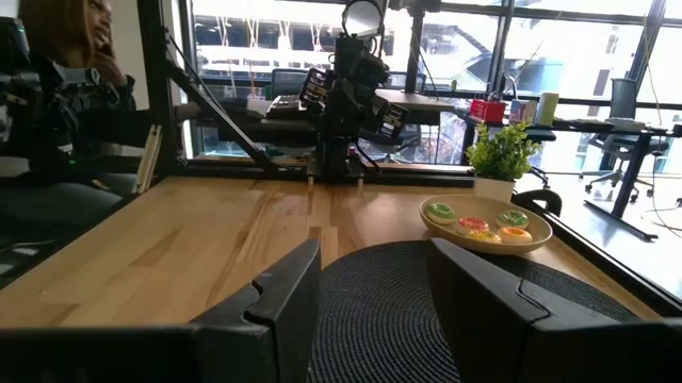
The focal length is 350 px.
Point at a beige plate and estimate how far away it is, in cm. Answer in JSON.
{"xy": [470, 206], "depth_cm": 60.8}
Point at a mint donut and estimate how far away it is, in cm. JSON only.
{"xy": [439, 212], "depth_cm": 56.9}
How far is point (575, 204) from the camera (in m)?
3.196
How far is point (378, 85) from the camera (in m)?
0.593
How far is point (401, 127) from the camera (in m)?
0.602
